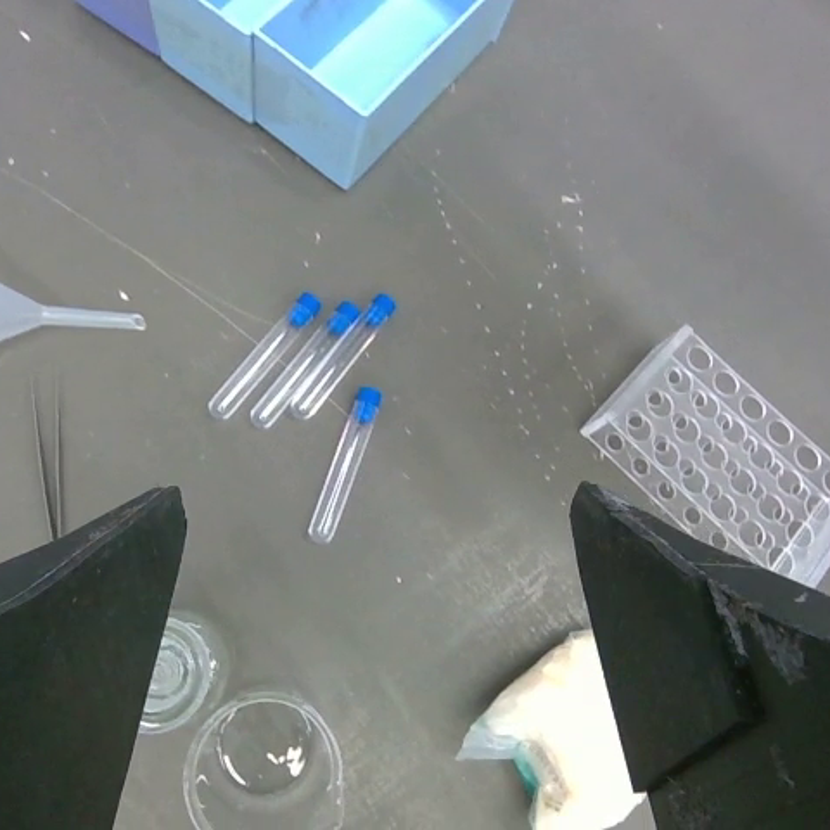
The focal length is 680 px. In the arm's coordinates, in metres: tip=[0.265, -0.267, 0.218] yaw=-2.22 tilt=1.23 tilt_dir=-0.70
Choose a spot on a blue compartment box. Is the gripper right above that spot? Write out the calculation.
Blue compartment box: pixel (348, 70)
Spot straight below the gripper: (326, 592)
Offset right in the picture ≈ 0.005 m
Offset up in the picture ≈ 0.318 m
Picture right, in the arm's axes = (cos(yaw), sin(yaw)) = (cos(-2.22), sin(-2.22)) = (-0.605, -0.797)
Picture up, in the arm's axes = (-sin(yaw), cos(yaw)) = (0.797, -0.605)
Move = offset right * picture right + offset up * picture up = 0.005 * (-0.605, -0.797) + 0.318 * (0.797, -0.605) = (0.250, -0.196) m
Goal = tip + move = (0.265, -0.267) + (0.250, -0.196) = (0.515, -0.463) m
Length of the move = sqrt(0.250^2 + (-0.196)^2) = 0.318 m
Lined up (within 0.02 m)? 0.318 >= 0.02, so no
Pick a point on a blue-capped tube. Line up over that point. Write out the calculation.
Blue-capped tube: pixel (282, 336)
Spot straight below the gripper: (326, 592)
Offset right in the picture ≈ -0.027 m
Offset up in the picture ≈ 0.135 m
Picture right, in the arm's axes = (cos(yaw), sin(yaw)) = (cos(-2.22), sin(-2.22)) = (-0.605, -0.797)
Picture up, in the arm's axes = (-sin(yaw), cos(yaw)) = (0.797, -0.605)
Move = offset right * picture right + offset up * picture up = -0.027 * (-0.605, -0.797) + 0.135 * (0.797, -0.605) = (0.124, -0.060) m
Goal = tip + move = (0.265, -0.267) + (0.124, -0.060) = (0.389, -0.327) m
Length of the move = sqrt(0.124^2 + (-0.060)^2) = 0.138 m
Lined up to begin with (within 0.02 m)? 0.138 >= 0.02, so no
